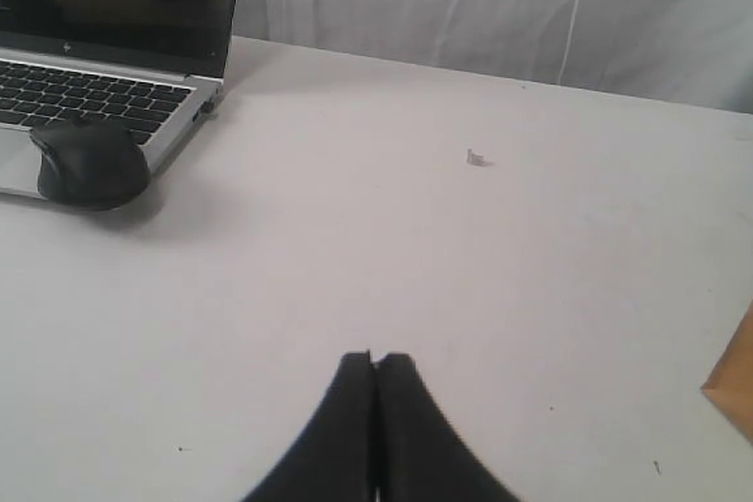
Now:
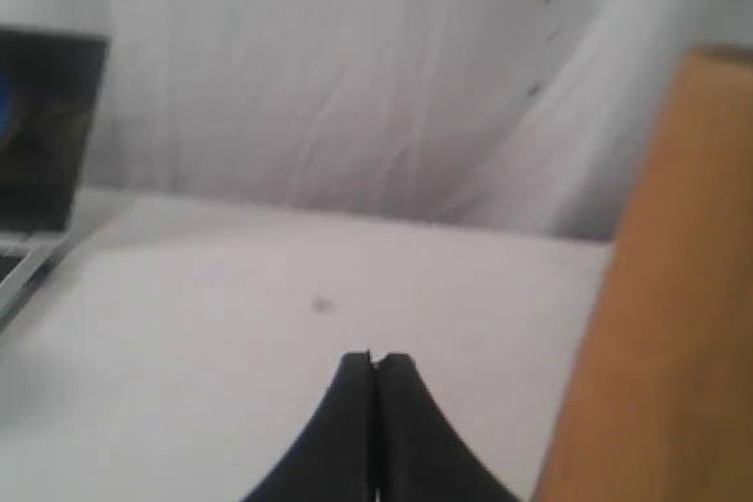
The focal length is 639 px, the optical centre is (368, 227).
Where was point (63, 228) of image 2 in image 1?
[221, 70]
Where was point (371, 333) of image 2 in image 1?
[523, 193]
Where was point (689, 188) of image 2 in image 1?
out of view
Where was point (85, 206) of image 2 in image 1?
[236, 54]
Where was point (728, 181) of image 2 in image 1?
out of view
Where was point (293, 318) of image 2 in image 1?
[443, 173]
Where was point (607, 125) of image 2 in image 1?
out of view
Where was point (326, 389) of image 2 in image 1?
[478, 241]
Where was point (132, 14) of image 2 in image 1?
out of view
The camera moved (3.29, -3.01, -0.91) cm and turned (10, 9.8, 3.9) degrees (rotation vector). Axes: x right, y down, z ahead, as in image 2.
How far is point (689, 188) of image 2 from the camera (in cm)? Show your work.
In image 1: out of view, so can't triangulate
Depth by eye: about 25.4 cm
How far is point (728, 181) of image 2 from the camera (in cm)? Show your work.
In image 1: out of view, so can't triangulate
Depth by eye: about 24.0 cm
